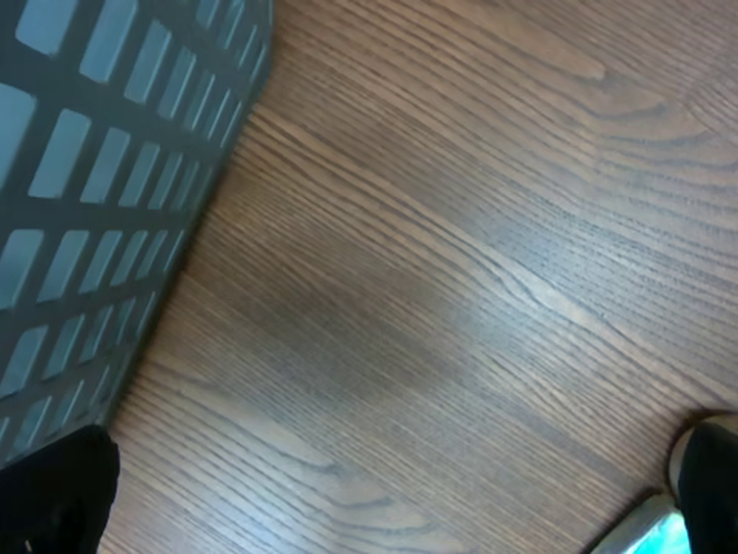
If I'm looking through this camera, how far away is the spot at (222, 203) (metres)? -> The spot at (222, 203) sits about 0.308 metres away.
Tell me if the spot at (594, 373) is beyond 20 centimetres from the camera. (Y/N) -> Y
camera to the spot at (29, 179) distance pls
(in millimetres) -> Looks like 133 millimetres.
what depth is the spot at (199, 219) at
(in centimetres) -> I'd say 29.5 centimetres.
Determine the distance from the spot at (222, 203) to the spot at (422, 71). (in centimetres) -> I'd say 14.3 centimetres.
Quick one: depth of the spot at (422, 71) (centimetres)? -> Around 29.2 centimetres.
